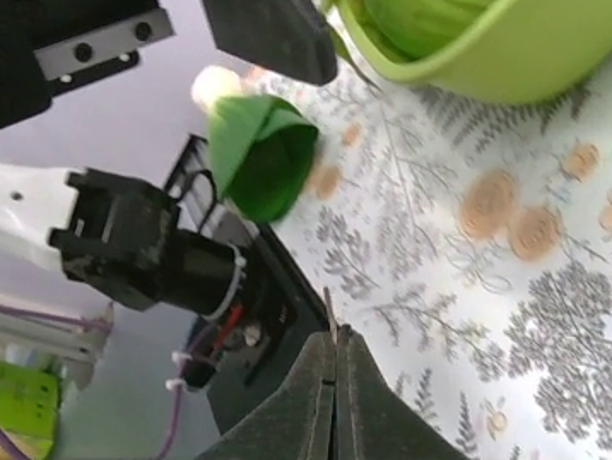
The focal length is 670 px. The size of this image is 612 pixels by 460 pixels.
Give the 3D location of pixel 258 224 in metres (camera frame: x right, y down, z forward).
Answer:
(-0.039, -0.004, 0.573)

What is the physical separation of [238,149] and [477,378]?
283 mm

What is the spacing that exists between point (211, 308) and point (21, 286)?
395mm

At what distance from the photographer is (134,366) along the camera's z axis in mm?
722

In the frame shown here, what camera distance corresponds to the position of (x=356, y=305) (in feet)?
1.364

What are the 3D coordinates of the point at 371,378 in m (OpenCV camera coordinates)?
(0.011, 0.025, 0.114)

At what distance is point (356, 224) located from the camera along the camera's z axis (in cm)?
45.0

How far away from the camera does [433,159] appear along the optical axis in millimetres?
407

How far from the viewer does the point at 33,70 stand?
0.201 metres

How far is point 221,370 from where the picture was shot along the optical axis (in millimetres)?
539

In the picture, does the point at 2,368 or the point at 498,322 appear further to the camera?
the point at 2,368

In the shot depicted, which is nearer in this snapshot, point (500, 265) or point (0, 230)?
point (500, 265)

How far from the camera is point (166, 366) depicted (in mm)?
643

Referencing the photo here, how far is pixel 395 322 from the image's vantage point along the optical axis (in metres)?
0.378

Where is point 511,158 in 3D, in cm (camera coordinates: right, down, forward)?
(10.8, -3.8, 34.9)

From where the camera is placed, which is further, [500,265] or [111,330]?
[111,330]

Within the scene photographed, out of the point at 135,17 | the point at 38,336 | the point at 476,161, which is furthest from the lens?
the point at 38,336

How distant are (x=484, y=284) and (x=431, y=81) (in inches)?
4.07

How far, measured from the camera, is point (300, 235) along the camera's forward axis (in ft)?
1.682

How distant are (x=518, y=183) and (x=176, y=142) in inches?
21.76

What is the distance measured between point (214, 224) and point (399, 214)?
27.8 centimetres

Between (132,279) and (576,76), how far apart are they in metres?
0.325

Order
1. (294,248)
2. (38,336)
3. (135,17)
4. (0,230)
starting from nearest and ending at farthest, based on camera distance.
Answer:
(135,17), (0,230), (294,248), (38,336)
